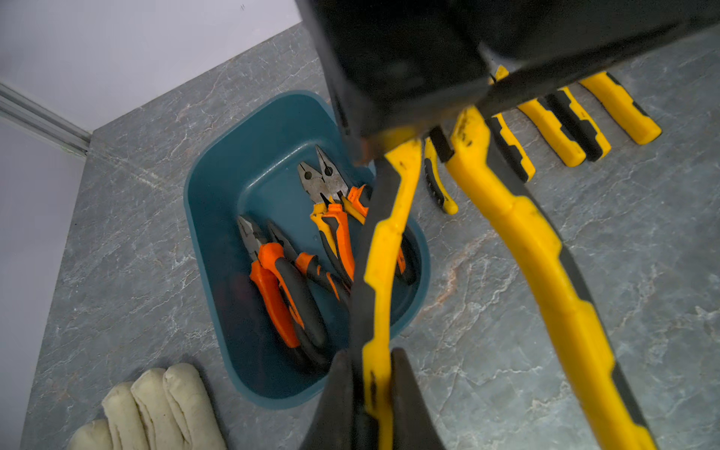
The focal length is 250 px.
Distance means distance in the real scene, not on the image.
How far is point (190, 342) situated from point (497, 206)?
12.60 inches

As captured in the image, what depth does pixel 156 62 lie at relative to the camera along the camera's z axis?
16.62 inches

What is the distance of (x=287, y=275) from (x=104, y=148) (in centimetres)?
47.1

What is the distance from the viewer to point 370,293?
0.233 ft

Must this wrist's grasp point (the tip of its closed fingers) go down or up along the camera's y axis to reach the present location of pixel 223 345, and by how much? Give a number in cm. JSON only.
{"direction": "down", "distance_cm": 3.3}

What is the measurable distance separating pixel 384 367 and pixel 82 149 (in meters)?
0.680

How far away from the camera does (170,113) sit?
42.2cm

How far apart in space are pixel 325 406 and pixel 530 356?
0.630 ft

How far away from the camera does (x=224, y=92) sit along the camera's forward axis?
1.314 ft

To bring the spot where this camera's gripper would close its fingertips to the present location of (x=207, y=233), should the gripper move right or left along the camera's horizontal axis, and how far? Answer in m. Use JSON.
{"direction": "left", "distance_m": 0.147}

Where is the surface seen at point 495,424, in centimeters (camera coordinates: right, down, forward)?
(9.4, 13.6, 18.1)

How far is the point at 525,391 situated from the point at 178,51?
2.012ft

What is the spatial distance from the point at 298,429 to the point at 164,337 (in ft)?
0.592

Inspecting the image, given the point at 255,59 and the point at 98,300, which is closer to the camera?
the point at 98,300

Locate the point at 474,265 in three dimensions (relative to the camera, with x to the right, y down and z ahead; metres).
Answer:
(0.097, 0.035, 0.220)

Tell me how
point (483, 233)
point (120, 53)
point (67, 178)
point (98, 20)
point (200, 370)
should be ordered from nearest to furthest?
1. point (483, 233)
2. point (200, 370)
3. point (98, 20)
4. point (120, 53)
5. point (67, 178)

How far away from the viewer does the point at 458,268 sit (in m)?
0.222

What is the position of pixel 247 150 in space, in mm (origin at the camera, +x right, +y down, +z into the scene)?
(-129, -75, 283)

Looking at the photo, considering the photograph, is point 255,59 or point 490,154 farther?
point 255,59

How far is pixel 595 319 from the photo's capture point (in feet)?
0.215

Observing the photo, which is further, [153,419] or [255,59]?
[255,59]

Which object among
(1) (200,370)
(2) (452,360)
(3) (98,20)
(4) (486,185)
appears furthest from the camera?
(3) (98,20)

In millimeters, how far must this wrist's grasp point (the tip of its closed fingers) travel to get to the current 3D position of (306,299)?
127

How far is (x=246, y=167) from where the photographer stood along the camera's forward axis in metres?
0.294

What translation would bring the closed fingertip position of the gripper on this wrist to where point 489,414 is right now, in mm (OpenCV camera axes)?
(92, 81, 89)

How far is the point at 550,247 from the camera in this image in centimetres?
6.6

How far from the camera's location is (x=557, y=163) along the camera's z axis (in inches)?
9.08
